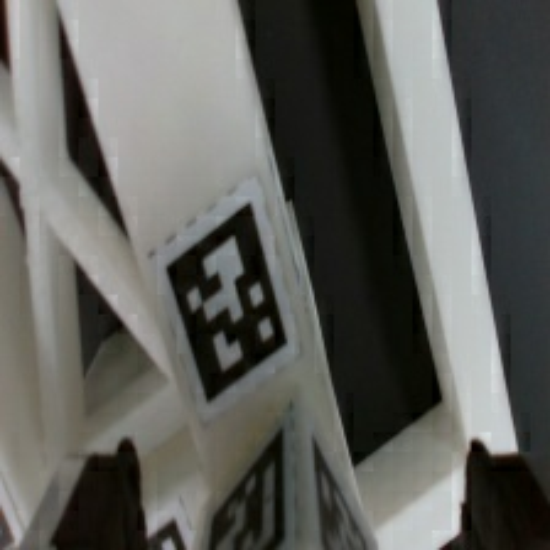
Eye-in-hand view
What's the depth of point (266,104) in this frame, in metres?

Approximately 0.17 metres.

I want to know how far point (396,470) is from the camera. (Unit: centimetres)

Approximately 19 centimetres.

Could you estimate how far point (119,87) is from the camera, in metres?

Approximately 0.08 metres.

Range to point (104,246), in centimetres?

Approximately 9 centimetres.

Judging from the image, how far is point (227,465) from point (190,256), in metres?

Approximately 0.03 metres.

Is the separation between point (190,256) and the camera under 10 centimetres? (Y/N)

Y.

